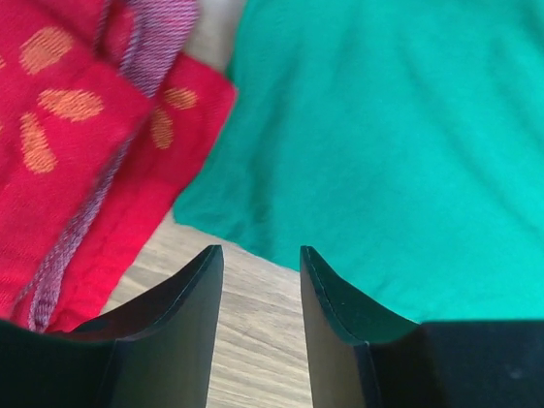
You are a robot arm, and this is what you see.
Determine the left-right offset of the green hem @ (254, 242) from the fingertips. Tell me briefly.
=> From here, 0.5 cm to the left.
